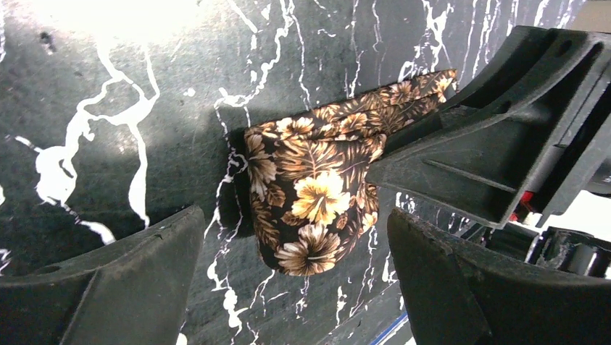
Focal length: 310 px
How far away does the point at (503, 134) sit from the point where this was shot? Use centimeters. 16.4 cm.
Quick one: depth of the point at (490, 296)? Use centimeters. 6.9 cm.
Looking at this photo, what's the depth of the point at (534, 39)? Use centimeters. 17.4 cm.
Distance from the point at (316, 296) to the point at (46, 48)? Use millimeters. 213 mm.
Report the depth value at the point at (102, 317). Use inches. 2.8 in.
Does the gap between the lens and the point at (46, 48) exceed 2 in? Yes.
